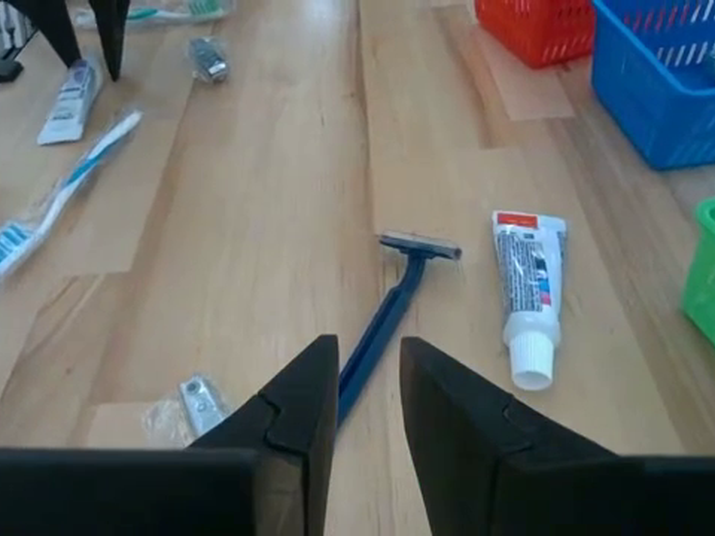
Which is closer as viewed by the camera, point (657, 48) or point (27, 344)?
point (27, 344)

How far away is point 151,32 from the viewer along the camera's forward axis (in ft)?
1.486

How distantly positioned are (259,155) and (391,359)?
0.566 ft

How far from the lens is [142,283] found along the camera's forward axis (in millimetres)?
258

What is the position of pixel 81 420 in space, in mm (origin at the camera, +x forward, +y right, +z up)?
(211, -125, -69)

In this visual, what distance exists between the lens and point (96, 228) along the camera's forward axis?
289 mm

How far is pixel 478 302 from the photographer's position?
0.773 ft

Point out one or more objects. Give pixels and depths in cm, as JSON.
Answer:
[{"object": "blue razor", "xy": [379, 322], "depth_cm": 22.9}, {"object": "toothpaste tube", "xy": [525, 283], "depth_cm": 21.9}]

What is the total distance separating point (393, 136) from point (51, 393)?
0.805 ft

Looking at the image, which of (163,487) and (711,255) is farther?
(711,255)

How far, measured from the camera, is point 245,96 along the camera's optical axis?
0.367m

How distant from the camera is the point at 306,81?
37.3 cm

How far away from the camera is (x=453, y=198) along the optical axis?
28.1cm

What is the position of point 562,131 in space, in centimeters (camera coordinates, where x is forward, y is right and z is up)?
(31.1, 12.8, 8.5)

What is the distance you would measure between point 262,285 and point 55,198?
0.161 meters

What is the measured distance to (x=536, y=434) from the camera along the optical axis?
0.211 feet

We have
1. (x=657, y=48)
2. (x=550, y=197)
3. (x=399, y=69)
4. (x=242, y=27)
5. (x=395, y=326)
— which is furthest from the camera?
(x=242, y=27)

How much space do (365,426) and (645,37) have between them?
0.301 metres
